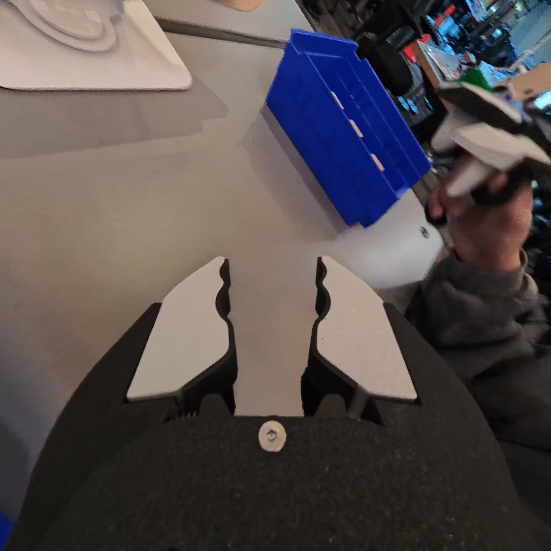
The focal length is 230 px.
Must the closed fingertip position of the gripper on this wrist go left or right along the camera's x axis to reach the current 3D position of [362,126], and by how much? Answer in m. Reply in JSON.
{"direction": "right", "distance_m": 0.186}

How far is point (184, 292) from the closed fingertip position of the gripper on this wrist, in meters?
0.06

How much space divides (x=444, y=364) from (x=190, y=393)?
0.07 m

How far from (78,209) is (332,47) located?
0.48 meters

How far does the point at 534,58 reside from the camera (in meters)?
3.40

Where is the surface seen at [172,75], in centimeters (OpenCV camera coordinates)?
(-13.8, -26.9, 31.0)

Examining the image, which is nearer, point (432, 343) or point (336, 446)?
point (336, 446)

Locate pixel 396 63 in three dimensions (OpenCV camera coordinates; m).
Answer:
(0.931, -1.633, 1.778)

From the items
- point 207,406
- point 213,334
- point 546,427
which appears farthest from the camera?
point 546,427

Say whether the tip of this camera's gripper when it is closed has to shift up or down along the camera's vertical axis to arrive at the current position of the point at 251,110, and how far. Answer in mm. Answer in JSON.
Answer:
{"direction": "up", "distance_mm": 263}

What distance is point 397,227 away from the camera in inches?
20.68

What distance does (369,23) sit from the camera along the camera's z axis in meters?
1.59

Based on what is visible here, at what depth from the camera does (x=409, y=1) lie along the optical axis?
1.50m

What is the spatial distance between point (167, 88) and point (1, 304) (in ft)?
0.99

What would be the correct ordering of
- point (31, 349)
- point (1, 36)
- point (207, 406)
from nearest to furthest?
point (207, 406)
point (31, 349)
point (1, 36)

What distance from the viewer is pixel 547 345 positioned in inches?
14.02

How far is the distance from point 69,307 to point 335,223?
0.37 metres

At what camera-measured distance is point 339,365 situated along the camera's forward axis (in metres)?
0.07

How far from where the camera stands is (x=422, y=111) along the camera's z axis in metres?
3.31

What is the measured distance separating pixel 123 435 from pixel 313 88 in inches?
16.89

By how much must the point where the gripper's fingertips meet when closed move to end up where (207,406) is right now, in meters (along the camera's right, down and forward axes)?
(-0.016, 0.042, -0.086)

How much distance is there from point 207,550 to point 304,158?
1.508 feet

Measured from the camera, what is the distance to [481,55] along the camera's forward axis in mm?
3032

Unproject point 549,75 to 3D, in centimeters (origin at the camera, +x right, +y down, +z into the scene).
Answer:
(187.5, -137.0, 158.2)

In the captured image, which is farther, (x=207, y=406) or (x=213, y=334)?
(x=213, y=334)

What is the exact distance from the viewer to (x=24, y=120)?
212mm
